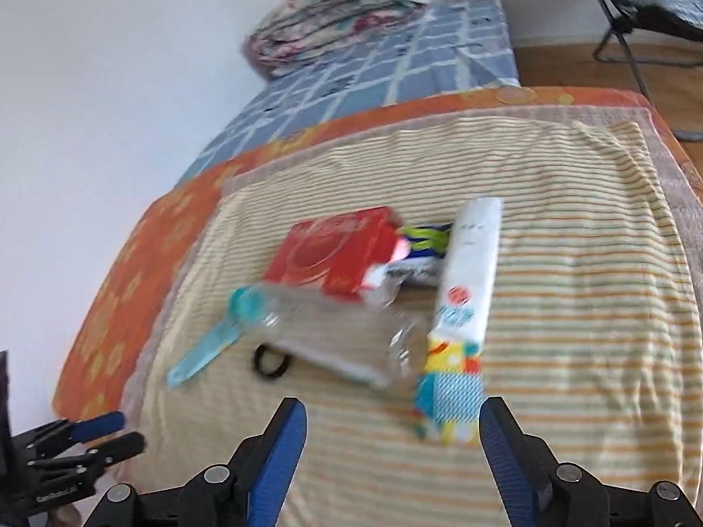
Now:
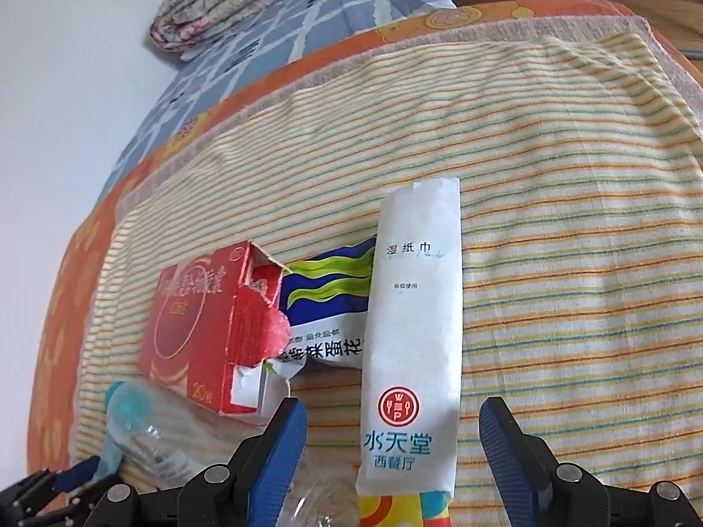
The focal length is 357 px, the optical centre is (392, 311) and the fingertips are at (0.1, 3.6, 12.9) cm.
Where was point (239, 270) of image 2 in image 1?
[379, 220]
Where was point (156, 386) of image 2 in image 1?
[287, 287]
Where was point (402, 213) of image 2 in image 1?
[470, 211]
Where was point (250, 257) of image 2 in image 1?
[387, 215]
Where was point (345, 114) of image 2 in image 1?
[435, 154]
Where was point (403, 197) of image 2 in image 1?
[471, 203]
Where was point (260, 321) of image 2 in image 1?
[391, 246]
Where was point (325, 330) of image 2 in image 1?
[419, 263]
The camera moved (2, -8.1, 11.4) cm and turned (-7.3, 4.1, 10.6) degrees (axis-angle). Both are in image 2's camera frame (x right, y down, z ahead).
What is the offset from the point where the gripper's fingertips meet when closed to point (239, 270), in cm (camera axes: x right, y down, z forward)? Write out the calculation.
In image 1: (379, 220)
Lens distortion: small
With the camera's turn undone = (379, 220) rotated by (7.3, -4.1, -10.6) degrees = (331, 176)
Shift in y = 176 − 270 = -94 px
Pixels from centre = 176 − 311 = -135 px
Depth = (focal length × move down − pixels from centre × move ahead) ÷ shift = (357 × (-8.1) − (-135) × 11.4) ÷ (-94) = (-2891.7 − (-1539)) ÷ (-94) = -1352.7 ÷ (-94) = 14.4 cm
Right of the camera ≈ -6.6 cm
Down from the camera ≈ -1.8 cm
From the fingertips = (right, down, depth) − fingertips = (-6.6, -1.8, 14.4) − (0.1, 3.6, 12.9) = (-6.7, -5.4, 1.5) cm
Is that point where the fingertips would close? no
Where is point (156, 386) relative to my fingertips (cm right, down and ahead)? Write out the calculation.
In image 1: (287, 287)
Lens distortion: too large to triangulate
Depth ≈ 18.3 cm
Right of the camera ≈ -14.7 cm
Down from the camera ≈ 4.6 cm
From the fingertips = (right, down, depth) − fingertips = (-14.7, 4.6, 18.3) − (0.1, 3.6, 12.9) = (-14.8, 1.0, 5.4) cm
Is that point where the fingertips would close? no
